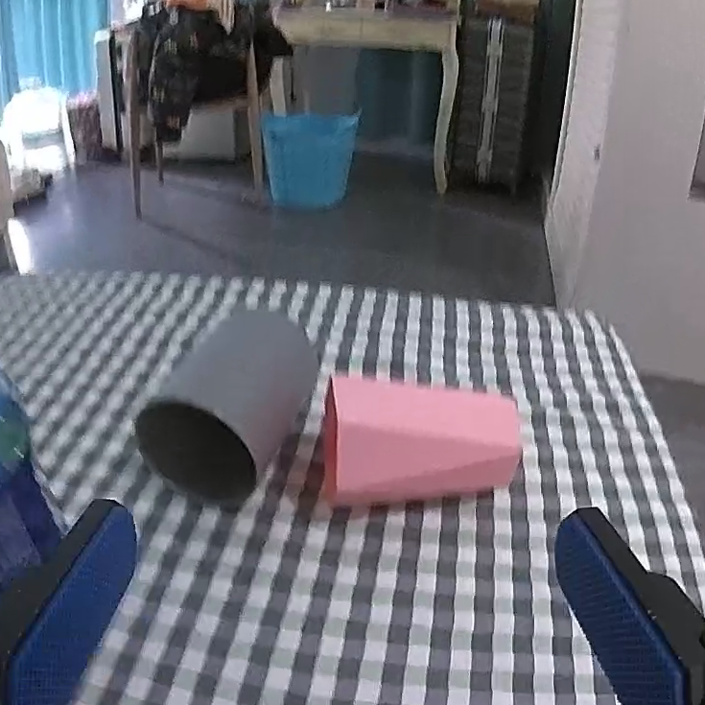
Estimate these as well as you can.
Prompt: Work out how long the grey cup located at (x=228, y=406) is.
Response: About 112 millimetres.

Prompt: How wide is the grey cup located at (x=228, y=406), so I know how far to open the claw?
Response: About 66 millimetres.

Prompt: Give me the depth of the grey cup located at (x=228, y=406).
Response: About 270 millimetres.

